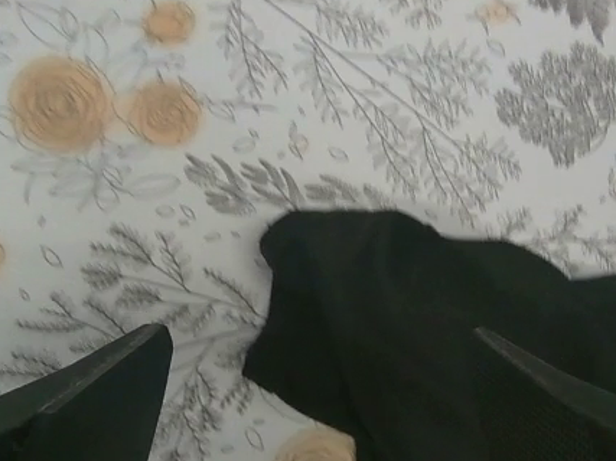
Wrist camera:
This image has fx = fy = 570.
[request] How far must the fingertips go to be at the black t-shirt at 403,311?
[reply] Approximately 3.0 in.
